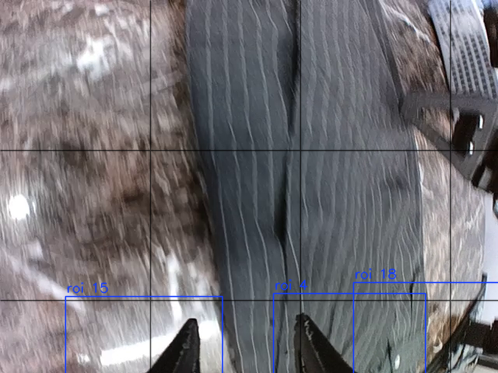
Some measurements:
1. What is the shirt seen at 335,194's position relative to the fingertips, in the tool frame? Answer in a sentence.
Your fingertips get to the shirt seen at 335,194 if you move the hand 0.063 m to the right, 0.009 m up and 0.100 m forward.
